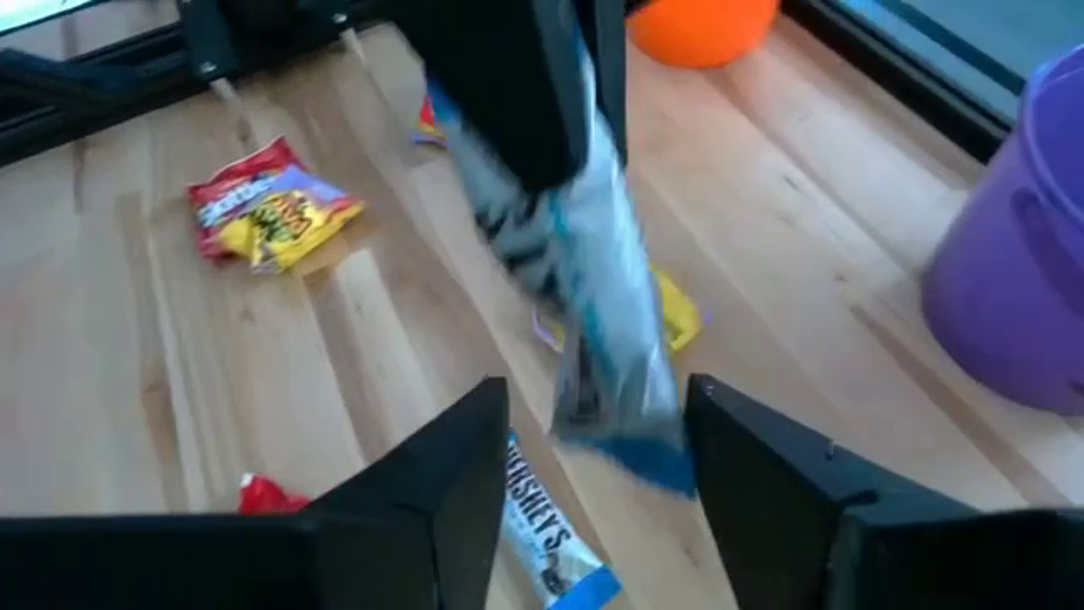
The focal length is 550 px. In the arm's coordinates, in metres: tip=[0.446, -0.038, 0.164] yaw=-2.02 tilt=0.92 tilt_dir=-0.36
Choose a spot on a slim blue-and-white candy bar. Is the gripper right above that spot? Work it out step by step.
Slim blue-and-white candy bar: at (603, 322)
Where the gripper would land: (606, 398)
Gap right in the image ≈ 0.001 m
Gap up in the image ≈ 0.007 m
Image right, in the arm's axes = (cos(yaw), sin(yaw)) = (cos(-2.02), sin(-2.02)) = (-0.434, -0.901)
Image up, in the arm's axes = (-sin(yaw), cos(yaw)) = (0.901, -0.434)
Move = gap right · image right + gap up · image up = 0.001 · (-0.434, -0.901) + 0.007 · (0.901, -0.434) = (0.006, -0.004) m
Goal = tip + move = (0.446, -0.038) + (0.006, -0.004) = (0.452, -0.042) m
Distance to move = √(0.006² + (-0.004)²) = 0.007 m
Lined up (within 0.02 m)? 0.007 < 0.02, so yes
